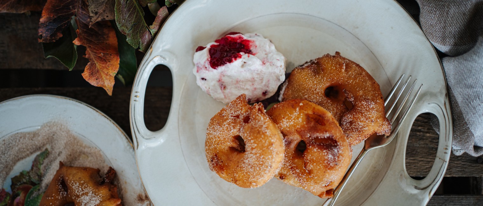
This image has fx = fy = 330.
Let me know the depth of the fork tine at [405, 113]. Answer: around 249 mm
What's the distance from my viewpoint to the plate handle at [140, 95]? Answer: around 261 mm
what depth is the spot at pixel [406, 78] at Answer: around 259 mm
